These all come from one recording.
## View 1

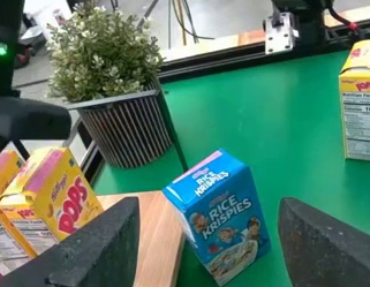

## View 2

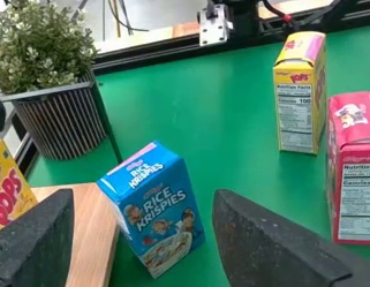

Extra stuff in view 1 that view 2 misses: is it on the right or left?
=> Left.
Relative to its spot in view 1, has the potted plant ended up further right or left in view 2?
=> Left.
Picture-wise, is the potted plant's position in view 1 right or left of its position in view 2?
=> Right.
